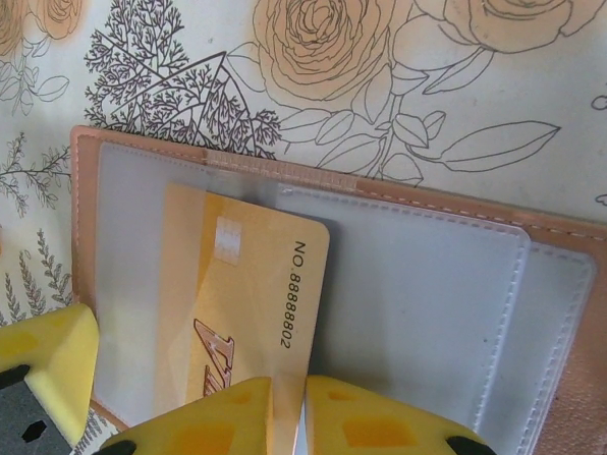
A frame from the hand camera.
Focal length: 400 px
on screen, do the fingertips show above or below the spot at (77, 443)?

The fingertips appear above the spot at (77, 443) in the image.

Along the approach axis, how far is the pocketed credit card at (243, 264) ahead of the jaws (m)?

0.02 m.

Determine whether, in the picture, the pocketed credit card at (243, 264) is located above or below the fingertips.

The pocketed credit card at (243, 264) appears above the fingertips in the picture.

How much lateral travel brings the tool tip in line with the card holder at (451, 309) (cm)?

That's 3 cm to the right.

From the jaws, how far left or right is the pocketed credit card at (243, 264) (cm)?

1 cm to the left.

